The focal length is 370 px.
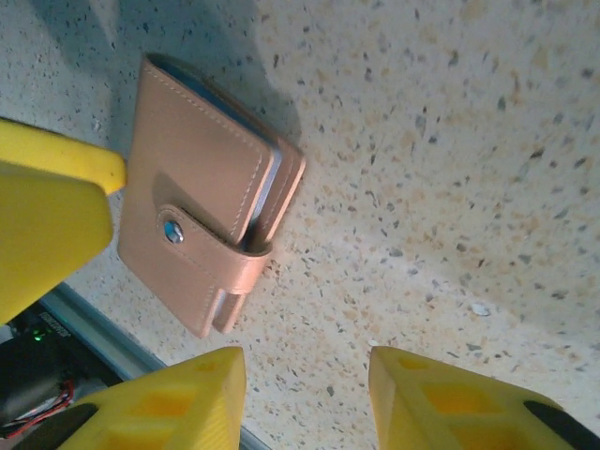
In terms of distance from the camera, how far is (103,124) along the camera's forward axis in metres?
0.20

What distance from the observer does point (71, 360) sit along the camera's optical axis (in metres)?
0.32

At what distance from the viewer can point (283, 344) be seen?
0.17 metres

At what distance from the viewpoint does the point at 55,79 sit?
0.701ft

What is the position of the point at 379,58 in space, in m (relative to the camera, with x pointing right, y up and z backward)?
(0.023, 0.050, -0.107)

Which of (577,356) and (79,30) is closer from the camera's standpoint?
(577,356)

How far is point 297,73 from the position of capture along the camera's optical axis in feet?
0.40

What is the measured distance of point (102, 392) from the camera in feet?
0.22

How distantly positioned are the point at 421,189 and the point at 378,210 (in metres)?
0.02

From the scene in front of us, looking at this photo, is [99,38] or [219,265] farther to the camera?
[99,38]

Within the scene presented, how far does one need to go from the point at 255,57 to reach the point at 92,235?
3.35 inches

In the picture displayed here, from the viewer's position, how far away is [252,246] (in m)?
0.14

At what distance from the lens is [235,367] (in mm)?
81

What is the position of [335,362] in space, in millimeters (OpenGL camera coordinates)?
(14, -55, -150)

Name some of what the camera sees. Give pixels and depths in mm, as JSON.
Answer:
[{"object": "wallet", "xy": [202, 187], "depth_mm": 138}, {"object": "table", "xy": [450, 141], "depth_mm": 102}]

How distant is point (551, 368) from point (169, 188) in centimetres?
14.5

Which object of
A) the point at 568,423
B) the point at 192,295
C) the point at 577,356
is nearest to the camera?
the point at 568,423
